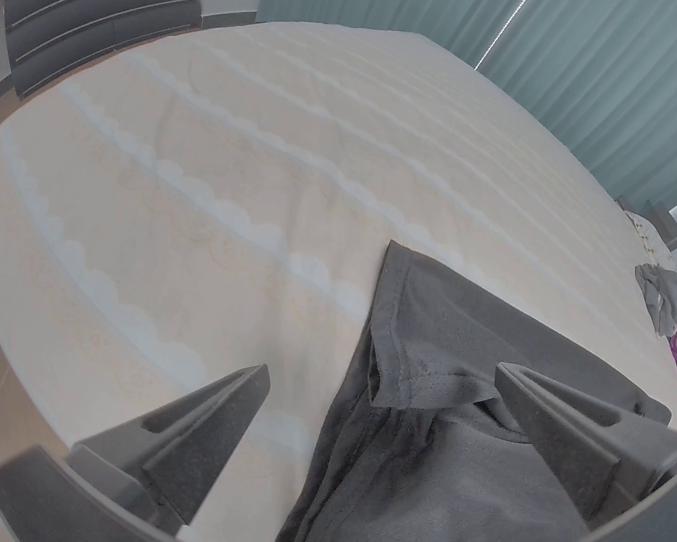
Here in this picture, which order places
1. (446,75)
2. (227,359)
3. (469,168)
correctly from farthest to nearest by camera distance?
(446,75) → (469,168) → (227,359)

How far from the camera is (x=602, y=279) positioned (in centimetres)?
27.6

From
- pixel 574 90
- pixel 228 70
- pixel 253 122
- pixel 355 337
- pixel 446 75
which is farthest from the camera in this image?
pixel 574 90

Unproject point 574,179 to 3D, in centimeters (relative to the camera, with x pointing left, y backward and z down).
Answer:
(-71.0, -51.1, -27.3)

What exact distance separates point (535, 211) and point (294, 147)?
331 mm

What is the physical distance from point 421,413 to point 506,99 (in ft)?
3.749

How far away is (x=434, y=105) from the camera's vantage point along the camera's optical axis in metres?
0.328

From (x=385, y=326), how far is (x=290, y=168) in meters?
0.127

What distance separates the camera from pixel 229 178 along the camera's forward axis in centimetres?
15.4

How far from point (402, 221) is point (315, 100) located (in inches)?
6.46

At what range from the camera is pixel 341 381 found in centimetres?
12.2

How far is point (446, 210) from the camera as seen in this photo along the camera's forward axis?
207 mm

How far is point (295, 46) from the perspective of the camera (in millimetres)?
286

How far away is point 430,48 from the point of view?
2.194ft

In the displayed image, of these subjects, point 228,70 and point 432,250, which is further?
point 228,70

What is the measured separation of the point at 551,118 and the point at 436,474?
1.745m

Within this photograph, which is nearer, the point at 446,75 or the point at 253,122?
the point at 253,122

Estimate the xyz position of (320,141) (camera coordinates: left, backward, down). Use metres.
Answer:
(0.018, -0.196, -0.109)

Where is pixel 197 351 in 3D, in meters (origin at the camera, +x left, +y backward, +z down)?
(0.067, -0.109, 0.038)

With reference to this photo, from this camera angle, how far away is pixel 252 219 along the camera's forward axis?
0.147 metres

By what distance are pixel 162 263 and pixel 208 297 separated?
32 millimetres

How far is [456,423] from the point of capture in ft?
0.385

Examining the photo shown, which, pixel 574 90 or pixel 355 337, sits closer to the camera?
pixel 355 337
